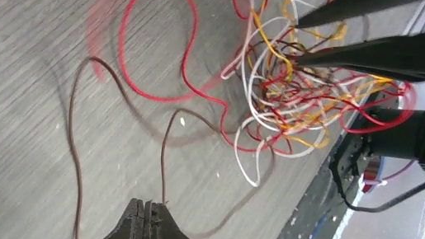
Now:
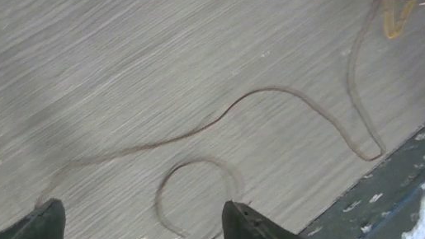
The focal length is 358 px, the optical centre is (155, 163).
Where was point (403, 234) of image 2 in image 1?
out of view
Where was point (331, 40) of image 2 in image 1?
[202, 167]
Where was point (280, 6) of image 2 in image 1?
[137, 151]
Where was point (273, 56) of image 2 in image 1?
hidden
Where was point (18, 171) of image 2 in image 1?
out of view
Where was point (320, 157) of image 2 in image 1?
out of view
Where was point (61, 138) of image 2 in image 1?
out of view
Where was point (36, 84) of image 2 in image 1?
out of view
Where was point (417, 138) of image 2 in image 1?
[291, 223]
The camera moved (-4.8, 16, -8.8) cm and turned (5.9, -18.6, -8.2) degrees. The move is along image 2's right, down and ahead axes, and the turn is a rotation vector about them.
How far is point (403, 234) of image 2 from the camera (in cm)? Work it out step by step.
Same point in image 1: out of view, so can't triangulate
Estimated depth ≈ 41.6 cm
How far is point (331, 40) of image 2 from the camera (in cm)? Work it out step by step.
Same point in image 1: (202, 167)
Lens distortion: small
Without the rotation = (202, 167) rotated by (-5.9, 18.6, 8.2) degrees = (327, 223)
Shift in y = 223 − 40 = 183 px
Pixels from centre = 223 − 163 = 60 px
Depth = (focal length × move down − pixels from centre × move ahead) / shift = (358 × 16 − 60 × (-8.8)) / 183 = (5728 − (-528)) / 183 = 6256 / 183 = 34.2 cm
